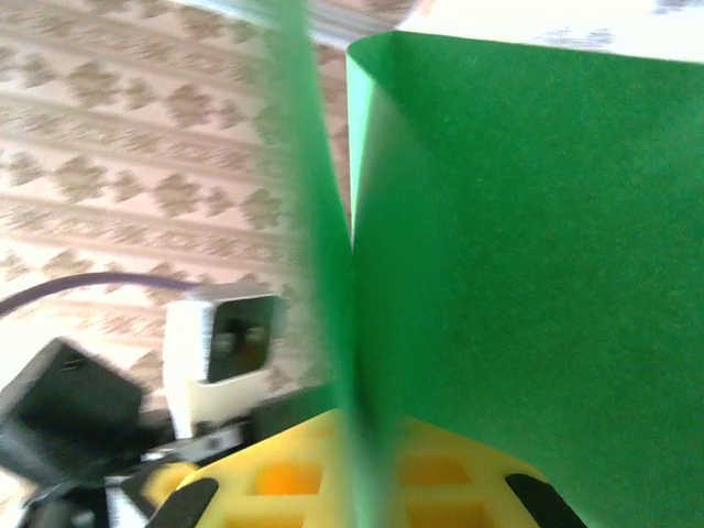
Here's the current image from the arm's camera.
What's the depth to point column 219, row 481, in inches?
Roughly 2.4 in from the viewpoint.
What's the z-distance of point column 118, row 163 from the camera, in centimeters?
About 64.2 cm from the camera.
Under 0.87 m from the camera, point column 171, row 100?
Yep
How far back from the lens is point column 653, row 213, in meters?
It's 0.147 m away.
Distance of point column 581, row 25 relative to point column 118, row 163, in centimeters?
About 62.2 cm.
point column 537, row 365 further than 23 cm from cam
Nope
